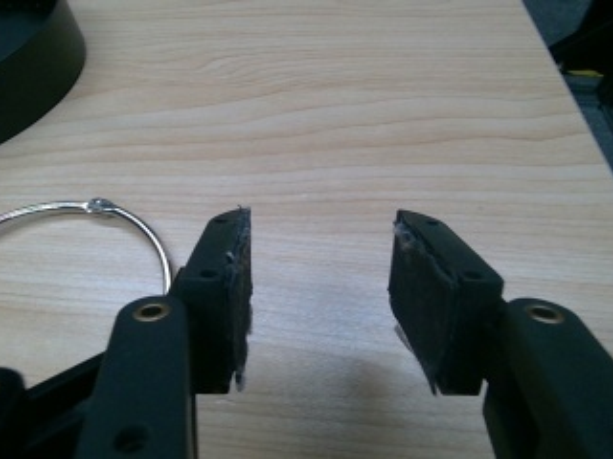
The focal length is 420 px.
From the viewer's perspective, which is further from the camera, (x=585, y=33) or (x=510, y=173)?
(x=585, y=33)

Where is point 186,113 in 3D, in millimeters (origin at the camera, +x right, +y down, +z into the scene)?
(-56, -55, 193)

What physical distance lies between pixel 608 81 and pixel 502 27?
1.21m

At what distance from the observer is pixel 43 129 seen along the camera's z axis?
0.616ft

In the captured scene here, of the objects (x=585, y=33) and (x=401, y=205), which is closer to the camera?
(x=401, y=205)

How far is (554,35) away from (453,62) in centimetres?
135.1

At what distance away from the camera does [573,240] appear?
15.3 centimetres

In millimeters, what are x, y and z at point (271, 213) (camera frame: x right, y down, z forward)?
(-14, -6, 159)

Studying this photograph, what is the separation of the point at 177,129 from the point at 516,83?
0.537 ft

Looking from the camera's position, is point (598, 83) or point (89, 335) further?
point (598, 83)

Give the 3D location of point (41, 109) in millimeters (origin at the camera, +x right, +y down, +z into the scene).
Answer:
(-125, -57, 190)

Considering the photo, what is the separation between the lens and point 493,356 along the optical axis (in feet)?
0.24

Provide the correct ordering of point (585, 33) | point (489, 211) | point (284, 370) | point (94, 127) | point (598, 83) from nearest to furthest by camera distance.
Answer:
point (284, 370), point (489, 211), point (94, 127), point (585, 33), point (598, 83)

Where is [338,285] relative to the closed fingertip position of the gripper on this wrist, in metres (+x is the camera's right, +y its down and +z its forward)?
(0.007, 0.013, 0.029)

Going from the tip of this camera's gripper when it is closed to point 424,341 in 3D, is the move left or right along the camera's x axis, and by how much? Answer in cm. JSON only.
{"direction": "right", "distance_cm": 2.0}

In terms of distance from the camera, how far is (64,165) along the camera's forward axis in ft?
0.57

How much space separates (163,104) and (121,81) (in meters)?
0.03

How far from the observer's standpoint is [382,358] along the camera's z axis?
0.415 ft

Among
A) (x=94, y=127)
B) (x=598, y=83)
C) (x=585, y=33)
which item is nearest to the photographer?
(x=94, y=127)

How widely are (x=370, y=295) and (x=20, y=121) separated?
17.3 cm

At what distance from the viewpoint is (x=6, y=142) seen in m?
0.18

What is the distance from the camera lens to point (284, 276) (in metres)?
0.14

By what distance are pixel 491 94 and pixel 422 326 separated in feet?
0.51

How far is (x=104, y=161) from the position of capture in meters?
0.17

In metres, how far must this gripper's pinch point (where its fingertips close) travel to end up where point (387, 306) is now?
0.04

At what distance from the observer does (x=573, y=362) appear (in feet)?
0.19

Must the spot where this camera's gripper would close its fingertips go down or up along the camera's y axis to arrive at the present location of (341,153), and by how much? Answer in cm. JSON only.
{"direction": "up", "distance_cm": 3.8}
